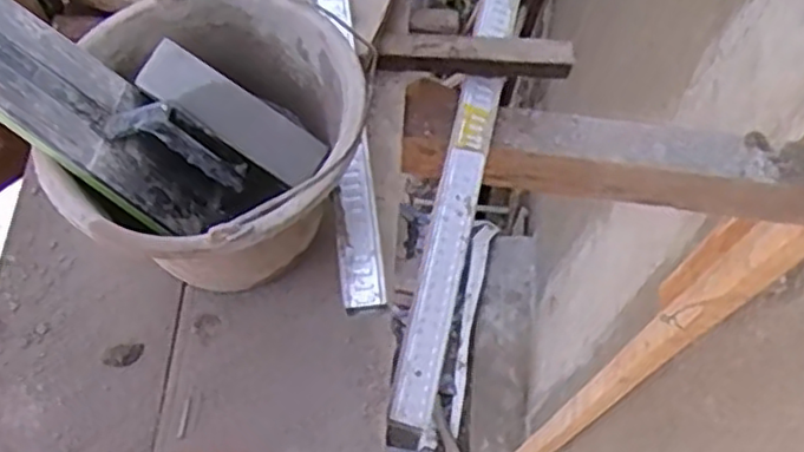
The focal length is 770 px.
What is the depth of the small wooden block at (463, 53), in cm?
78.3
